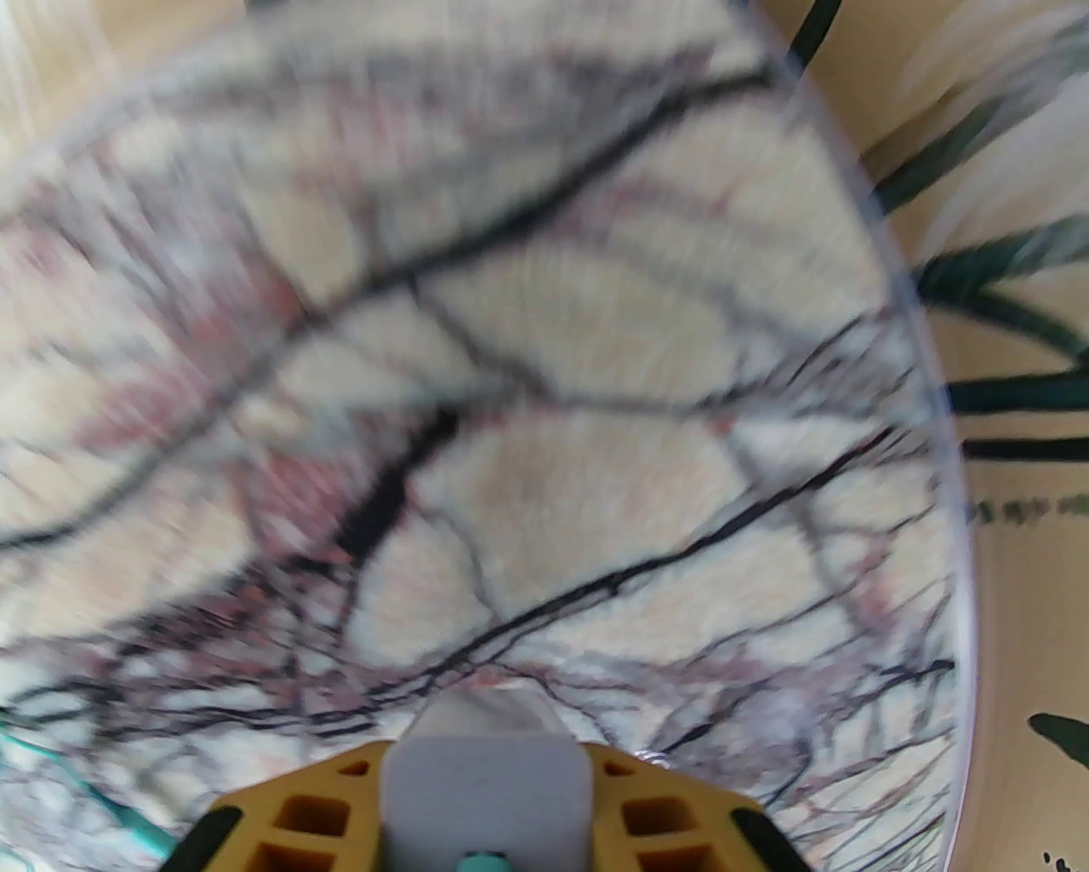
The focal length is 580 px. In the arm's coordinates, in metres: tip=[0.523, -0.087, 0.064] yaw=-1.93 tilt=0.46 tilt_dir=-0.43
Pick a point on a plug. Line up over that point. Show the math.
Plug: pixel (485, 792)
Going straight down, the gripper lands at: (503, 725)
Gap right in the image ≈ -0.003 m
Gap up in the image ≈ 0.005 m, after correcting for the viewing angle (in raw pixels, the point is below the landing spot)
Image right, in the arm's axes = (cos(yaw), sin(yaw)) = (cos(-1.93), sin(-1.93)) = (-0.352, -0.936)
Image up, in the arm's axes = (-sin(yaw), cos(yaw)) = (0.936, -0.352)
Move = gap right × image right + gap up × image up = -0.003 × (-0.352, -0.936) + 0.005 × (0.936, -0.352) = (0.006, 0.001) m
New position = tip + move = (0.523, -0.087) + (0.006, 0.001) = (0.529, -0.086) m
Distance to move = √(0.006² + 0.001²) = 0.006 m
Lined up already (within 0.02 m)? 0.006 < 0.02, so yes
